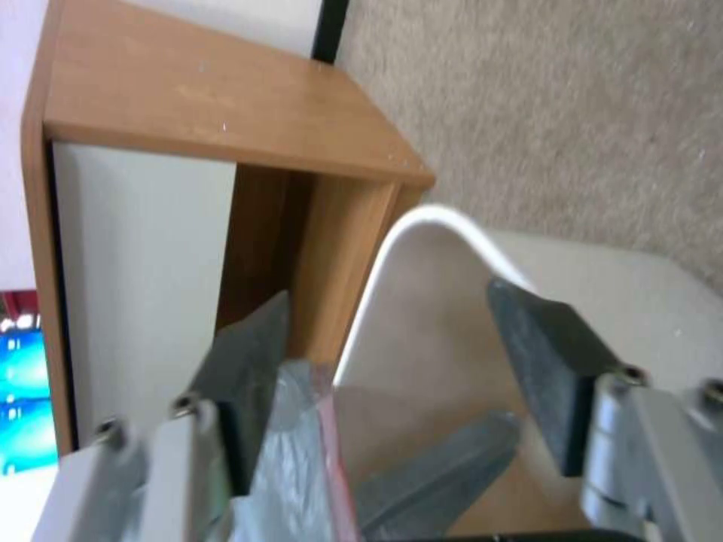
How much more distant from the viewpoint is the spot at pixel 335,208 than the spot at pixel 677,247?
around 32.2cm
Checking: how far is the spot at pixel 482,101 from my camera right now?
around 46.4cm
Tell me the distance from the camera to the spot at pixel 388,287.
around 21.2cm
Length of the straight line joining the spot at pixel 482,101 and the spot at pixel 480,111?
around 0.9cm
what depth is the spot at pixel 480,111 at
around 46.8cm
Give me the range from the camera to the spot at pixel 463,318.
around 25.2cm
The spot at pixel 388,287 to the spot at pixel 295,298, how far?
around 56.0cm
